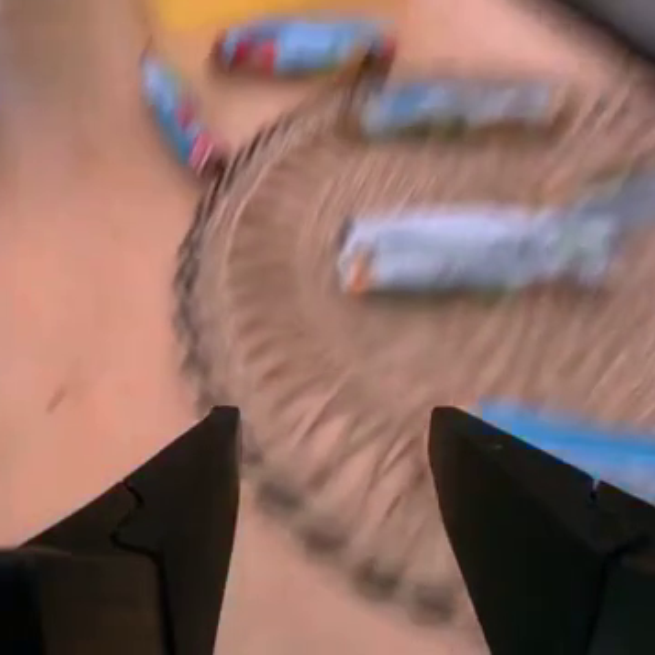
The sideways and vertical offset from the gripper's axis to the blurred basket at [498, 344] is 9.6 cm to the right and 5.5 cm down.
